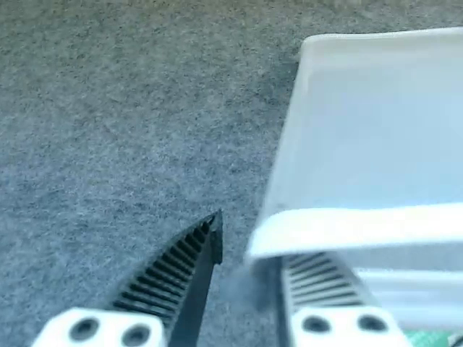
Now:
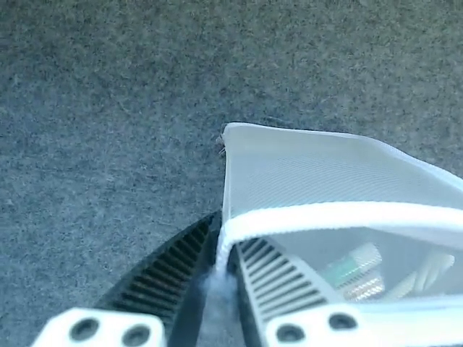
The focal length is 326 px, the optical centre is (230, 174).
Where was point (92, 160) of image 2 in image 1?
[63, 190]
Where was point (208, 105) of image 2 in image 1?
[214, 117]
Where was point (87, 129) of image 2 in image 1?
[62, 156]
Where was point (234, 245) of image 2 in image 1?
moved
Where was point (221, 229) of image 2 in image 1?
moved
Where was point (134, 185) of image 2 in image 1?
[115, 217]
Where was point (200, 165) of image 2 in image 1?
[206, 185]
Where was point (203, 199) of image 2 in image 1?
hidden
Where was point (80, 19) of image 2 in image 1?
[73, 55]
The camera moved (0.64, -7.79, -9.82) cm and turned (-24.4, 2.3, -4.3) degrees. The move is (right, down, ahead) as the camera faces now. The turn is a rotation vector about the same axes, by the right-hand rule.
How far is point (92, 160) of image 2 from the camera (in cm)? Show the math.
Same point in image 1: (63, 190)
Lens distortion: small
Without the rotation = (63, 190) rotated by (24.4, -2.3, 4.3) degrees = (36, 29)
Disparity in y = 29 - 160 = -131 px
Pixels from centre = 29 - 174 = -145 px
Depth = (focal length × move down - pixels from centre × move ahead) / disparity = (326 × (-7.79) - (-145) × (-9.82)) / (-131) = (-2539.54 - 1423.9) / (-131) = -3963.44 / (-131) = 30.3 cm
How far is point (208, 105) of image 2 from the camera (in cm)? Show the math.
Same point in image 1: (214, 117)
Lens distortion: small
Without the rotation = (214, 117) rotated by (24.4, -2.3, 4.3) degrees = (207, -51)
Disparity in y = -51 - 105 = -156 px
Pixels from centre = -51 - 174 = -225 px
Depth = (focal length × move down - pixels from centre × move ahead) / disparity = (326 × (-7.79) - (-225) × (-9.82)) / (-156) = (-2539.54 - 2209.5) / (-156) = -4749.04 / (-156) = 30.4 cm
